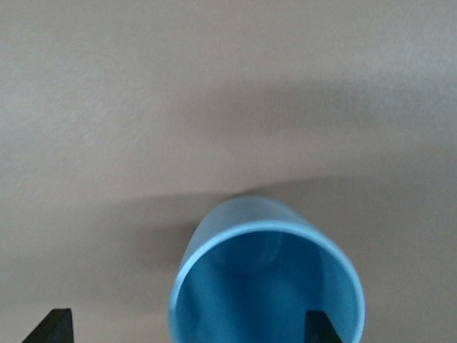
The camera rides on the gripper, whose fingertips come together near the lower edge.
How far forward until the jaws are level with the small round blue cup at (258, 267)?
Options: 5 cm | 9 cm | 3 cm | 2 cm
9 cm
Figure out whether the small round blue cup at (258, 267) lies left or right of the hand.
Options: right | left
right
